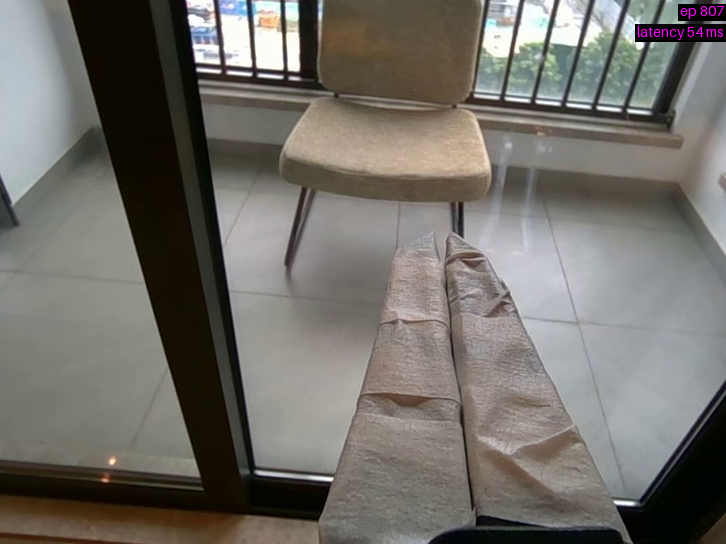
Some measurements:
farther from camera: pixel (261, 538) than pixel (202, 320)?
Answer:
Yep
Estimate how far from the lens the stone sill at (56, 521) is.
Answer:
1091 mm
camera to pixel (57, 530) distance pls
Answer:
1079 mm
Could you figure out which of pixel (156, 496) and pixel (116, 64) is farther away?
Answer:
Pixel (156, 496)
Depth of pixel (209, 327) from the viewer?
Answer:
814 mm
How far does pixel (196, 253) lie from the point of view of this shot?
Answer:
734 mm
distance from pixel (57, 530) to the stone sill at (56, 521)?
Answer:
19 mm
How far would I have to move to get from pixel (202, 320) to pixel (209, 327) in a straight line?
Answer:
15 mm
